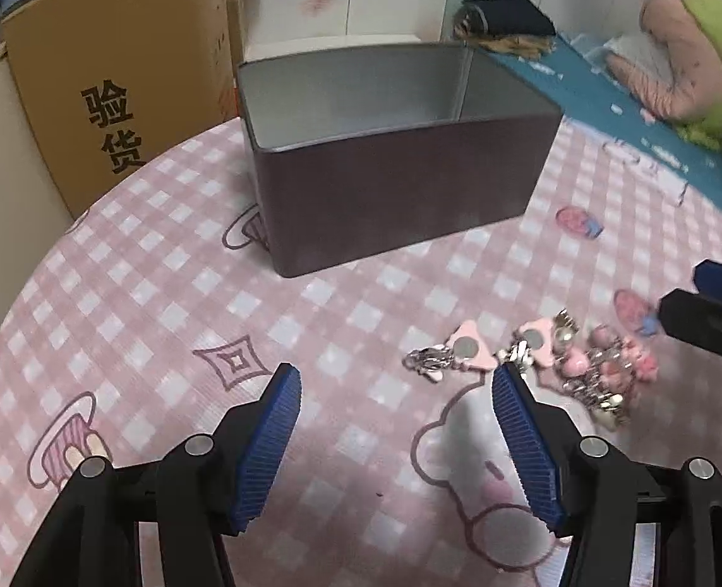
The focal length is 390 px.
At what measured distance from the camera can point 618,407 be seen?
0.139 meters

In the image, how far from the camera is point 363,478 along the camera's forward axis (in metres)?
0.128

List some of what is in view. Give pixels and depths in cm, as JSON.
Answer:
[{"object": "tin box", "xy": [398, 152], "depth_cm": 14.2}]

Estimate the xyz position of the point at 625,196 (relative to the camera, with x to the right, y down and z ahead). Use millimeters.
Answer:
(188, -68, 227)

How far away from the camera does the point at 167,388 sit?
145 mm

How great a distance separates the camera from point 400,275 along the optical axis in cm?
18.0

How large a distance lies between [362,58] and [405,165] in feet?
0.309

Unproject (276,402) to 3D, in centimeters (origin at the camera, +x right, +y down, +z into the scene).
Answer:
(-2.2, 2.8, 9.8)

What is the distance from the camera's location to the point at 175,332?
0.524ft

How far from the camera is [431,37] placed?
51.43 inches

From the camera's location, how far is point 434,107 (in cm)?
23.6

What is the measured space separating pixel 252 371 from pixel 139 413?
2.09 inches

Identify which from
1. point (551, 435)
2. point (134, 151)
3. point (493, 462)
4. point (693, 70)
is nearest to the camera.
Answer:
point (551, 435)

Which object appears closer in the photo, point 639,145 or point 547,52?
point 639,145

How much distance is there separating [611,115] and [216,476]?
1.294m

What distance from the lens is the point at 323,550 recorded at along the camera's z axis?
11.2cm

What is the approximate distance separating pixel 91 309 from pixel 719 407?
1.076 ft

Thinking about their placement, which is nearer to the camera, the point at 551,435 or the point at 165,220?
the point at 551,435
